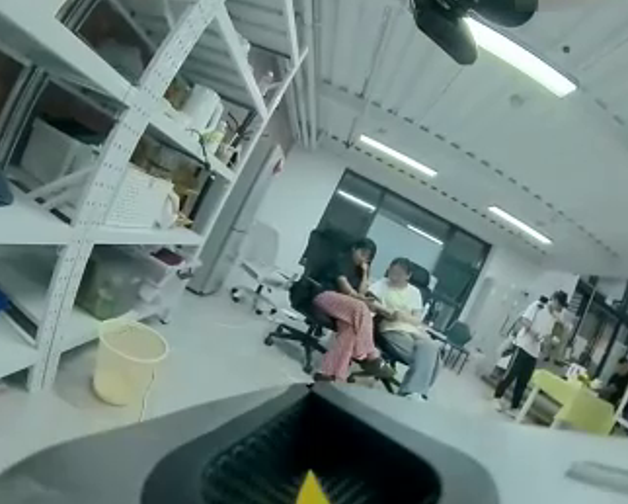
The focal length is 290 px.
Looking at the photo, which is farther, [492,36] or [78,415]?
[492,36]

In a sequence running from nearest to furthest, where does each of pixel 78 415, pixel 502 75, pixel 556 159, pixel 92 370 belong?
1. pixel 78 415
2. pixel 92 370
3. pixel 502 75
4. pixel 556 159

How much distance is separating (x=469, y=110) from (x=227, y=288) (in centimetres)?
315.8

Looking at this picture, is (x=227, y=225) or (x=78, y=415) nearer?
(x=78, y=415)

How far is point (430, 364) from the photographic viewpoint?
1894 mm

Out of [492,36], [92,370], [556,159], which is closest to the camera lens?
[92,370]

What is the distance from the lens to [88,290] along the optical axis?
3.280 feet

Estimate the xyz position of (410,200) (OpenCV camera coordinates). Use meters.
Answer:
(1.633, -0.862, 4.812)

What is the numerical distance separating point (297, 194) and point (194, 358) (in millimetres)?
3745

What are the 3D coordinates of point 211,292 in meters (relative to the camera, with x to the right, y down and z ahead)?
(-0.930, 0.372, 2.593)

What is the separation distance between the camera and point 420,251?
475.4cm

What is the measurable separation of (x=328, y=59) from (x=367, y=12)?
0.99m

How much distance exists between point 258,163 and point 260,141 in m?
0.18

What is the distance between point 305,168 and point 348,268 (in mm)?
3027

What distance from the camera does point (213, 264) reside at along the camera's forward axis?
2.38 metres

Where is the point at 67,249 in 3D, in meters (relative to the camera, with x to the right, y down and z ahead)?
(-0.675, -0.001, 0.664)

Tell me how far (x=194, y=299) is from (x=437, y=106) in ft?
10.29

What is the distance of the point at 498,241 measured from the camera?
472.8 cm

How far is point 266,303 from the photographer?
3.04m

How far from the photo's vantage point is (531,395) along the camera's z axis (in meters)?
2.78

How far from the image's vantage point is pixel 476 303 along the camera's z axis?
4880mm

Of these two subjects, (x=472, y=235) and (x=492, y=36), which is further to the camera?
(x=472, y=235)

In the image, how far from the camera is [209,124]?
1288mm
